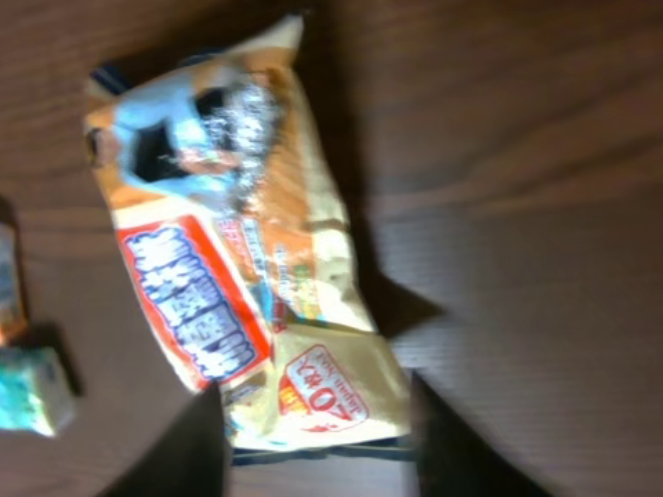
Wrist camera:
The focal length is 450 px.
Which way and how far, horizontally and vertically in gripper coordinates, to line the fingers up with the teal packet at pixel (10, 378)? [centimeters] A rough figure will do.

left: 19 cm, down: 12 cm

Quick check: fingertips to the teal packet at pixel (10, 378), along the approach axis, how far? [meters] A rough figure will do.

0.14 m

